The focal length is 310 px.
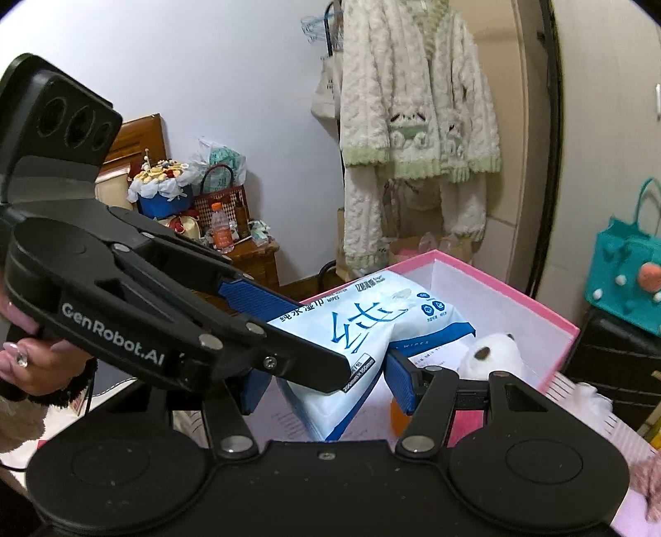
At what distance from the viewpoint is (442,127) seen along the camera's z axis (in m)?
0.771

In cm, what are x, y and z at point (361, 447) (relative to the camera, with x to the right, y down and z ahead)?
(0.8, 3.5, 6.0)

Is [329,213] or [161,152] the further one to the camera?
[329,213]

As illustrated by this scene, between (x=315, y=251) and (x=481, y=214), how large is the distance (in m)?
0.820

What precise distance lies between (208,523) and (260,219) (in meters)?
1.375

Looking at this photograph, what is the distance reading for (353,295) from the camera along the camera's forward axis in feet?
0.602

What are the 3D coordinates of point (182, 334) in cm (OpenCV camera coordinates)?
(-3.6, 1.3, 7.2)

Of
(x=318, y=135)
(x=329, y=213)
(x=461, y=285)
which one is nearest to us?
(x=461, y=285)

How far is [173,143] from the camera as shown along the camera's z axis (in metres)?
1.023

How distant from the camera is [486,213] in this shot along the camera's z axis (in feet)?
3.441

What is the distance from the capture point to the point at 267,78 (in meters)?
1.059

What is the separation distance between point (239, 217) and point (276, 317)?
93.5 cm

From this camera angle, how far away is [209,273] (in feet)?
0.527

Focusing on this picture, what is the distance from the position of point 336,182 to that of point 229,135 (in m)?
0.551

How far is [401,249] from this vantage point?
113.7cm

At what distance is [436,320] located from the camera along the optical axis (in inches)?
6.48

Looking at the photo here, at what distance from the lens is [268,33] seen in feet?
3.118

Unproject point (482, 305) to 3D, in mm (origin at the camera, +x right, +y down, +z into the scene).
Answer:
(174, 22, 310)

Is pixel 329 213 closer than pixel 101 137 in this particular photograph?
No

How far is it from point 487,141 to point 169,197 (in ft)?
3.432

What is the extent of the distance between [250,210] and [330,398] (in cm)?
128.1

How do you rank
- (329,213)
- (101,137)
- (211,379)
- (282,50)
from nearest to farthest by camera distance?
(211,379) → (101,137) → (282,50) → (329,213)

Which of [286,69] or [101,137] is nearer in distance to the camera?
[101,137]
